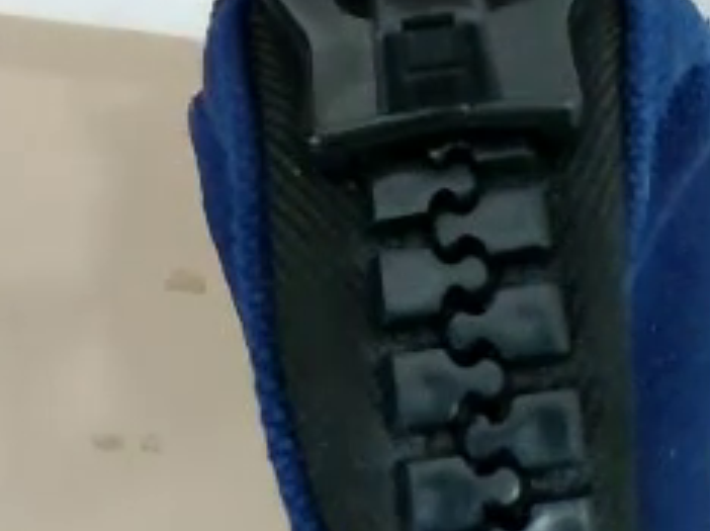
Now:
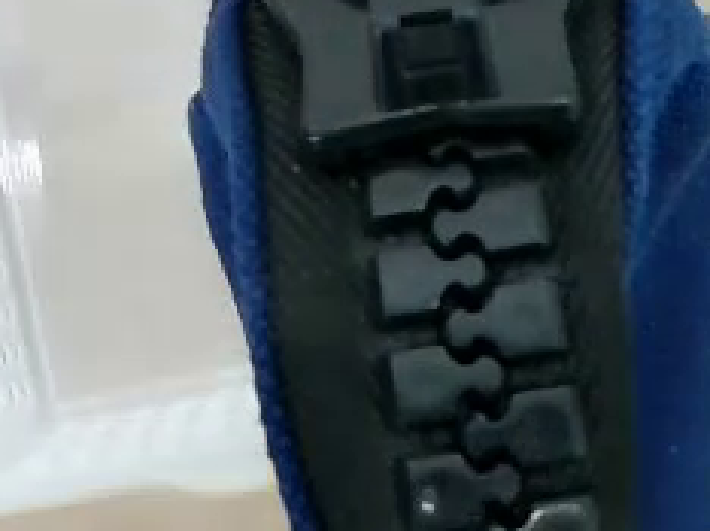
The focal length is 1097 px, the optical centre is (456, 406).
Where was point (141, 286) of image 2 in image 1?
out of view
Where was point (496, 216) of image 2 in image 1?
moved
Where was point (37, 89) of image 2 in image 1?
out of view
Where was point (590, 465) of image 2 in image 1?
on the gripper
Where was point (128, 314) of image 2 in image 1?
out of view
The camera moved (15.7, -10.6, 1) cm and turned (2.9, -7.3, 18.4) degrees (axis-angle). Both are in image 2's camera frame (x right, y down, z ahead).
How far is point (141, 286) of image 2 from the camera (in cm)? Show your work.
In image 1: out of view, so can't triangulate
Depth by eye ≈ 33.2 cm
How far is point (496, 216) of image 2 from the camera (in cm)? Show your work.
In image 1: it moved, so can't triangulate
Depth by eye ≈ 8.1 cm
